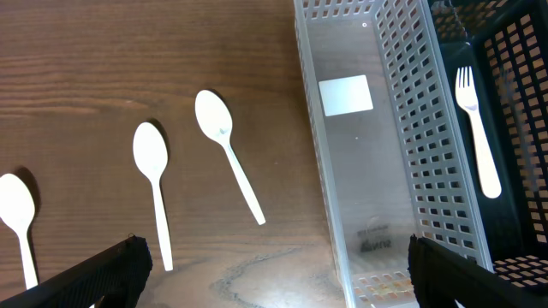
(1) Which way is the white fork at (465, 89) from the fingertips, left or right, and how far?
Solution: Right: 9.1 inches.
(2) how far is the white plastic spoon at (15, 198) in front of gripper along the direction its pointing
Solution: 7.2 inches.
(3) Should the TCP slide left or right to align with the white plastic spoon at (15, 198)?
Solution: Left.
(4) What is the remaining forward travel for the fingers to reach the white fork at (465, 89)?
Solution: 10.6 inches.
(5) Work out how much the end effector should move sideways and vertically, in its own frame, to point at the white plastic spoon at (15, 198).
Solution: Left: 11.4 inches, down: 4.2 inches.
